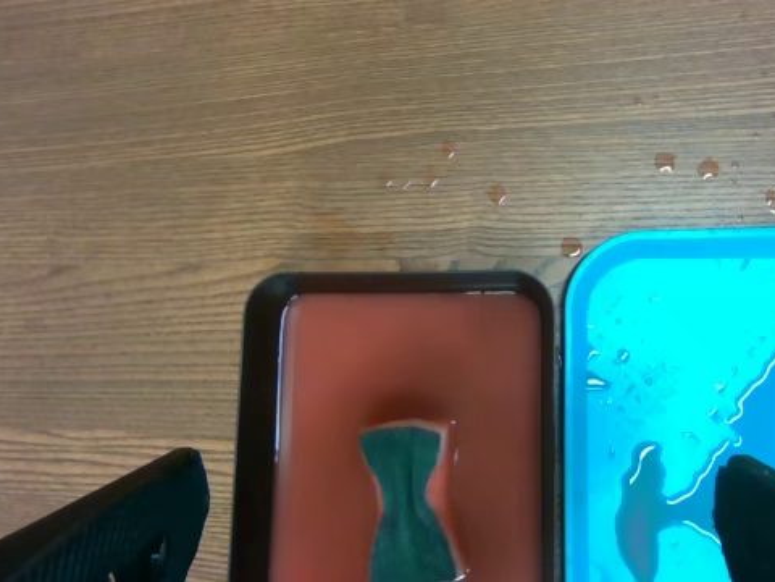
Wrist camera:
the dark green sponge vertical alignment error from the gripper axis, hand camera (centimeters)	down 19.4
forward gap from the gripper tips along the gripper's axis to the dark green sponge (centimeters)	12.9
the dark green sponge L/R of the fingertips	left
